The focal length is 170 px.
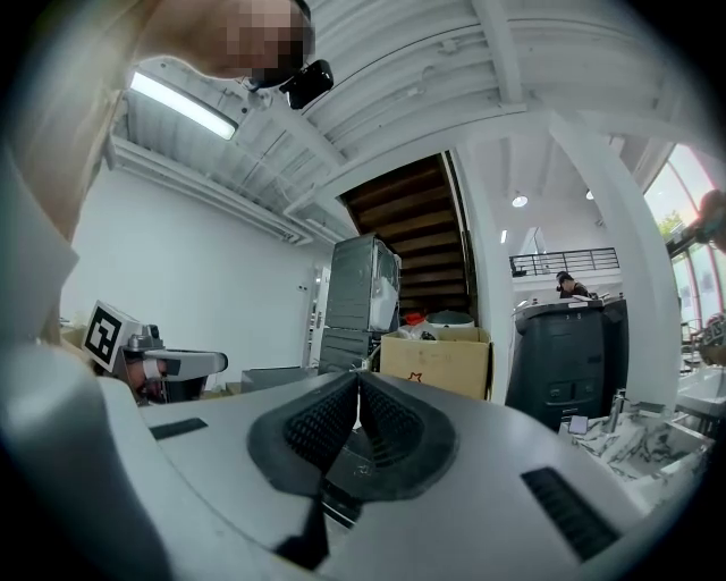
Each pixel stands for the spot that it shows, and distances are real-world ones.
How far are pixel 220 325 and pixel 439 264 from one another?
3.134 meters

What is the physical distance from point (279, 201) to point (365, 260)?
1.929m

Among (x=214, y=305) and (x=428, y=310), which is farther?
(x=428, y=310)

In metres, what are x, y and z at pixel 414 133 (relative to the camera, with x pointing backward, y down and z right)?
(-1.104, -1.287, 0.433)

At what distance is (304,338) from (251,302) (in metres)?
1.192

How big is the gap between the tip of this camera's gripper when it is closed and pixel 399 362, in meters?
0.793

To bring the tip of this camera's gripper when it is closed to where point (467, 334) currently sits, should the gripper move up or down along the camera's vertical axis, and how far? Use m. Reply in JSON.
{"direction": "down", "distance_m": 0.268}

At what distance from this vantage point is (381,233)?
7.376 feet

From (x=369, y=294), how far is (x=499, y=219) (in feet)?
16.819

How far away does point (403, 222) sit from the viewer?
2071 mm

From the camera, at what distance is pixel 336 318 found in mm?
1484

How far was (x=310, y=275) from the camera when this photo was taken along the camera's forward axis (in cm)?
332.4

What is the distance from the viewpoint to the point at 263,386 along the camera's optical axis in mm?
659

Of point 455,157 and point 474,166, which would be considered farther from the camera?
point 455,157

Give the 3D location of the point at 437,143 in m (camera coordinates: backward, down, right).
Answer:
(-1.118, -1.215, 0.627)

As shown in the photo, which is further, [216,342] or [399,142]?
[216,342]

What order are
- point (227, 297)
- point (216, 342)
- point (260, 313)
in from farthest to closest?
point (260, 313) > point (227, 297) > point (216, 342)

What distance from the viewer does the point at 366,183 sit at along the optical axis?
76.80 inches

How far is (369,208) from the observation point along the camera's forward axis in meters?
2.148

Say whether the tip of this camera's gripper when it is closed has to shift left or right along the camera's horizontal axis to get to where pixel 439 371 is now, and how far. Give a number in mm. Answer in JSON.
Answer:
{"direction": "right", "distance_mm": 351}

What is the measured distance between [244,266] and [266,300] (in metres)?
0.635

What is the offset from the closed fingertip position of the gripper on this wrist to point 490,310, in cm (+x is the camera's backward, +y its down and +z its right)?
(-69.9, 6.5, 70.4)

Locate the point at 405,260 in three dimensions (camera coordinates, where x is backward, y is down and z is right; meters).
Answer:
(-2.453, -0.414, 0.632)

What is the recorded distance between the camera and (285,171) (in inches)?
71.07

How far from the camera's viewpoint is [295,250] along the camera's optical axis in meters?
3.095

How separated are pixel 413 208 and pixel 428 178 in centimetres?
37.8

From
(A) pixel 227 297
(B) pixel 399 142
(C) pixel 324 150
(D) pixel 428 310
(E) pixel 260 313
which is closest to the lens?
(B) pixel 399 142
